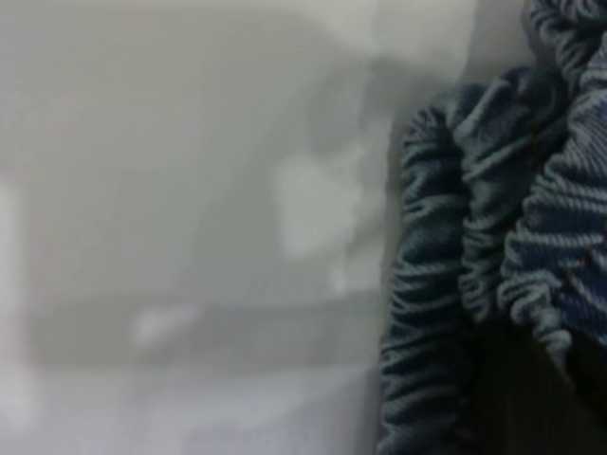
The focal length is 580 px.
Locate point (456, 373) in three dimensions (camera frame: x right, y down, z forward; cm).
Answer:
(3.0, 2.9, 12.0)

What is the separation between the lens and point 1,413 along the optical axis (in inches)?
4.53

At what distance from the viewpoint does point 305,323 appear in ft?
0.414

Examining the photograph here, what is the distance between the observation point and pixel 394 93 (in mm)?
124

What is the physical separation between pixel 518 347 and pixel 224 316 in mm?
58

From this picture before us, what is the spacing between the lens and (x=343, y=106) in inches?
4.82

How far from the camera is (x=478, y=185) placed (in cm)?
11.3

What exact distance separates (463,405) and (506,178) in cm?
4.7

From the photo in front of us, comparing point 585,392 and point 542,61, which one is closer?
point 585,392

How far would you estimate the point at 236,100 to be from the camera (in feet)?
0.386

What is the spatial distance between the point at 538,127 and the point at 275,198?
0.053 m

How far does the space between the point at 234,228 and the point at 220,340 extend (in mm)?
24

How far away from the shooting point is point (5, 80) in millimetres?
108

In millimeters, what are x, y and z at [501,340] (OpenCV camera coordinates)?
(36, 20, 110)

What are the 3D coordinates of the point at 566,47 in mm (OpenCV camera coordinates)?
(50, -37, 115)

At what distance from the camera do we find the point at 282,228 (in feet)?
0.402

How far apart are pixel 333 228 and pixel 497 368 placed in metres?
0.043

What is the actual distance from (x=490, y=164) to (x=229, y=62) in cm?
5.5

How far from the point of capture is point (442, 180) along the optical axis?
0.388 feet
